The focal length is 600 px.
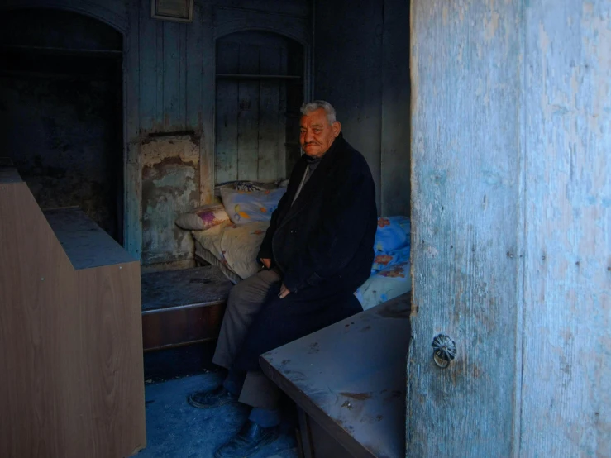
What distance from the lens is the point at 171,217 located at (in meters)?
4.82

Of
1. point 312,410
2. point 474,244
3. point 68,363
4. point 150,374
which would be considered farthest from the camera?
point 150,374

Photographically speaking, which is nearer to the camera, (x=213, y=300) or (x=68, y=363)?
(x=68, y=363)

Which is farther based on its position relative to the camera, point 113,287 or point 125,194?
point 125,194

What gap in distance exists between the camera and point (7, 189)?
71.9 inches

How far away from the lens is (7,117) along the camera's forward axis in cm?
456

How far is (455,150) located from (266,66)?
443 cm

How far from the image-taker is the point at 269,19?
494cm

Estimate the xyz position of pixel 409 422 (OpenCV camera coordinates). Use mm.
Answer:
(226, 418, 1303)

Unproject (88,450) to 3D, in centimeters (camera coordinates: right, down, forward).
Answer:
(-76, 77, 211)

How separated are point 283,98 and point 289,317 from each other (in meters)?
3.19

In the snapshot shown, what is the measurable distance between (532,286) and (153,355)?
2783 mm

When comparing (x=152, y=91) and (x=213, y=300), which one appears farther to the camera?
(x=152, y=91)

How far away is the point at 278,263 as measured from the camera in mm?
2955

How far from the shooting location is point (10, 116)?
457cm

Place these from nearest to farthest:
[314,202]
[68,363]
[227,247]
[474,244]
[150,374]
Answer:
1. [474,244]
2. [68,363]
3. [314,202]
4. [150,374]
5. [227,247]

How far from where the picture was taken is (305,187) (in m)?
2.96

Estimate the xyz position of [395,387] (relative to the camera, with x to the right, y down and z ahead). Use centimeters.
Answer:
(26, 45, 170)

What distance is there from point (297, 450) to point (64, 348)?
1.14 meters

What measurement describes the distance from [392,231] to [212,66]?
2122mm

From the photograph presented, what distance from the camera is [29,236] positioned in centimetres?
187

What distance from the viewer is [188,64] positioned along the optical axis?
4.69 m

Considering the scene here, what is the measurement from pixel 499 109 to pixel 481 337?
0.42 meters
